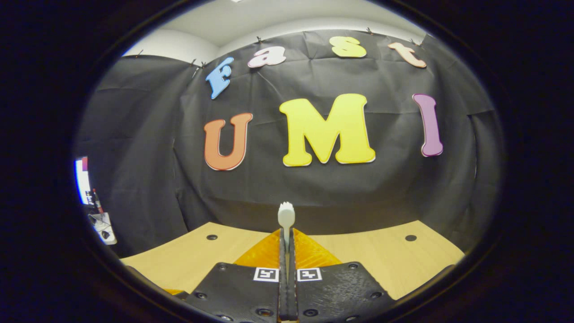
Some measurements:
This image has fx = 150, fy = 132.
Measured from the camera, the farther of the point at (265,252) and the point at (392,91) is the point at (392,91).
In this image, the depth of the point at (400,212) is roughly 456mm.
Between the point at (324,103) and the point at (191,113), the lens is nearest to the point at (324,103).
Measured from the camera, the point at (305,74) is 575mm away.
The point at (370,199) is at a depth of 487mm.
